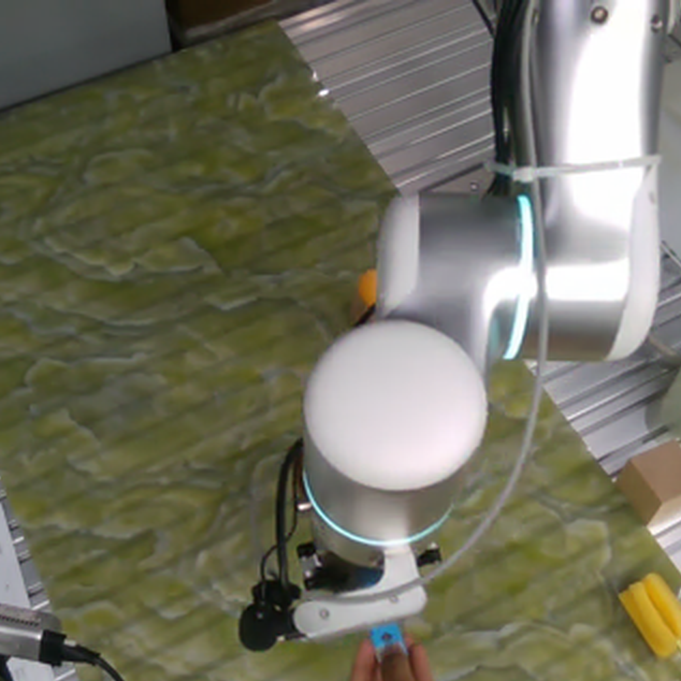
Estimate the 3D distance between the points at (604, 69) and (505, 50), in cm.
6.2
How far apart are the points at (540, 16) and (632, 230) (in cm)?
13.3
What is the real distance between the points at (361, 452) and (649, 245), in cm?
22.7
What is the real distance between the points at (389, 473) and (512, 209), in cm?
19.8
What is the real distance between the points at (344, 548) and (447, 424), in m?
0.20
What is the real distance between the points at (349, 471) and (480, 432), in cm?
6.9
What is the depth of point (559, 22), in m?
0.56
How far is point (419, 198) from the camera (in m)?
0.59
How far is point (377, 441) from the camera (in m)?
0.47
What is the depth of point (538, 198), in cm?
58.3
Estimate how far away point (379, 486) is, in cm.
50.3
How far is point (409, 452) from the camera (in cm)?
47.1
